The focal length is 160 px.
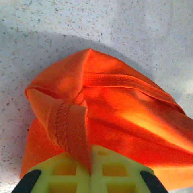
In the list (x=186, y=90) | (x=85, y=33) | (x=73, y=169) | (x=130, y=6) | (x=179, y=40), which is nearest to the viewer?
(x=73, y=169)

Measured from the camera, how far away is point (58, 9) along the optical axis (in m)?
0.19

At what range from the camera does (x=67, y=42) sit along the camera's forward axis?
0.674ft

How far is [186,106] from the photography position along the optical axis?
0.48 m

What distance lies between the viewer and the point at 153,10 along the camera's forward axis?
0.33 metres

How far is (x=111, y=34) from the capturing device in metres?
0.26

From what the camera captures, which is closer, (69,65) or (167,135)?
(69,65)

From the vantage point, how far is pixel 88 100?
0.687 ft

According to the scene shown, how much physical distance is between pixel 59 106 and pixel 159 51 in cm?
33.5

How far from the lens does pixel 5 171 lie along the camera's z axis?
0.543 ft

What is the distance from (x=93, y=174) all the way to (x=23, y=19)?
0.580ft

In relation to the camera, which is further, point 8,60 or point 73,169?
point 8,60

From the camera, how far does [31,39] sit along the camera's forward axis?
0.573 feet

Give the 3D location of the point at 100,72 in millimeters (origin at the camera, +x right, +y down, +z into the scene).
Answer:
(5, -32, 215)

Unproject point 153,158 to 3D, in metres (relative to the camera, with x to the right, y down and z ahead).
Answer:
(0.067, 0.073, 0.186)

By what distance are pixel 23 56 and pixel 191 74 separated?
1.611ft

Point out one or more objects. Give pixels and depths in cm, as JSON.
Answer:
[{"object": "shirt", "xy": [128, 116], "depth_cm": 21.4}]

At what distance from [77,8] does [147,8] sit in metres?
0.18
